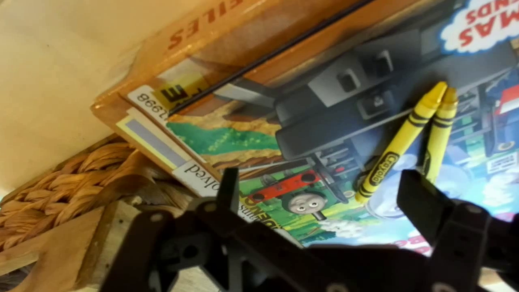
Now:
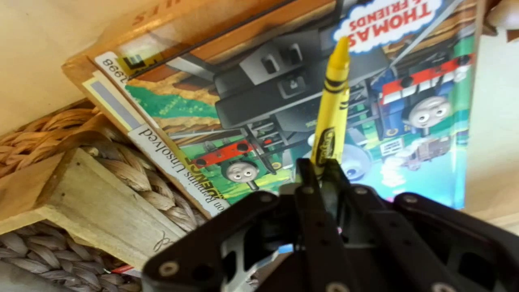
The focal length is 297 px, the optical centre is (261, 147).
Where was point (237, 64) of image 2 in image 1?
[305, 84]
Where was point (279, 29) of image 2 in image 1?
[364, 34]
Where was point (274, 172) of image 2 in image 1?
[345, 200]
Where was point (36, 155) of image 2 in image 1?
[74, 207]
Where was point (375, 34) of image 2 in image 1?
[503, 24]
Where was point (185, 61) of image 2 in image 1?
[237, 88]
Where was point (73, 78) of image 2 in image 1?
[105, 119]
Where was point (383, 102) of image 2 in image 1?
[500, 111]
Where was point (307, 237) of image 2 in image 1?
on the gripper
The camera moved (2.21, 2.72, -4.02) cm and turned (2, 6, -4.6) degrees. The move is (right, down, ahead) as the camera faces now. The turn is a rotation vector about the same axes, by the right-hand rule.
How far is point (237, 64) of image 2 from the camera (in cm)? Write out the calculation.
Match in image 1: (305, 84)
Lens distortion: small
Without the rotation = (305, 84) rotated by (-2, -6, 4.6) degrees = (278, 98)
Shift in x = 278 - 237 = 41 px
Pixels from centre = 278 - 261 = 17 px
Depth = (focal length * move right - pixels from centre * move ahead) / shift = (297 * 2.21 - 17 * (-4.02)) / 41 = (656.37 - (-68.34)) / 41 = 724.71 / 41 = 17.7 cm
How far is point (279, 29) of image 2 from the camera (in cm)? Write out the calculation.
Match in image 1: (364, 34)
Lens distortion: small
Without the rotation = (364, 34) rotated by (-2, -6, 4.6) degrees = (337, 56)
Shift in x = 337 - 279 = 58 px
Pixels from centre = 337 - 261 = 76 px
Depth = (focal length * move right - pixels from centre * move ahead) / shift = (297 * 2.21 - 76 * (-4.02)) / 58 = (656.37 - (-305.52)) / 58 = 961.89 / 58 = 16.6 cm
